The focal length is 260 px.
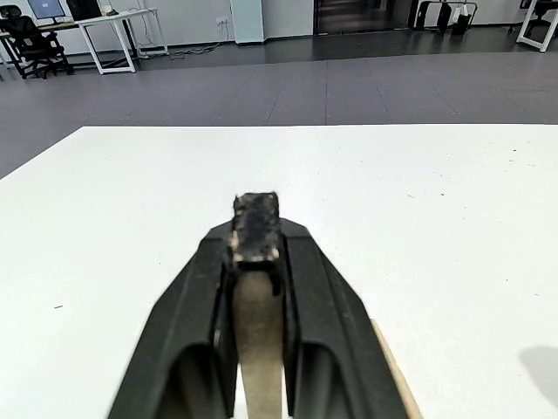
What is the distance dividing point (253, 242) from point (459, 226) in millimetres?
239

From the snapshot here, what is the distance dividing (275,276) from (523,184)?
0.335m

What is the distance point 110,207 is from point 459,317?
13.78 inches

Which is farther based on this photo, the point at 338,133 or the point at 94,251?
the point at 338,133

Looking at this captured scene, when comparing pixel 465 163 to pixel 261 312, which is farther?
pixel 465 163

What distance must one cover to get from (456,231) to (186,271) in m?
0.243

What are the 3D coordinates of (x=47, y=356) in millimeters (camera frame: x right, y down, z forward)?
(-153, 91, 174)

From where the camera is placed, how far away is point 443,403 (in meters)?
0.137

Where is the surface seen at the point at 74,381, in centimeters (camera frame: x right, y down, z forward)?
(-12.4, 9.9, 16.1)

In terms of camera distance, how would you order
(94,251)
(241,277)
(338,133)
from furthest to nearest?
1. (338,133)
2. (94,251)
3. (241,277)

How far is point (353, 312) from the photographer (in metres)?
0.059

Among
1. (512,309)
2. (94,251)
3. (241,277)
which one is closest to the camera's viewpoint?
(241,277)

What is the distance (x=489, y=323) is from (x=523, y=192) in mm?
174

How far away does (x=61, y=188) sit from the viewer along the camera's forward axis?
35.5 cm

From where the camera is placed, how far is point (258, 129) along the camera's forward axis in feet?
1.475

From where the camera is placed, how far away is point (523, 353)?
0.499ft

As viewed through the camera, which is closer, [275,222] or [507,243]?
[275,222]

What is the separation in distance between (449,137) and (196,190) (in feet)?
1.138

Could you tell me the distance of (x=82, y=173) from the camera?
38.3cm

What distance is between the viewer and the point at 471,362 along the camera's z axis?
0.497 ft

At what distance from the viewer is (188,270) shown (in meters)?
0.070

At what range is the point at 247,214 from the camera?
0.241ft

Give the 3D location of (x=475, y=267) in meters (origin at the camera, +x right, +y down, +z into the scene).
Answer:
(0.151, 0.036, 0.201)
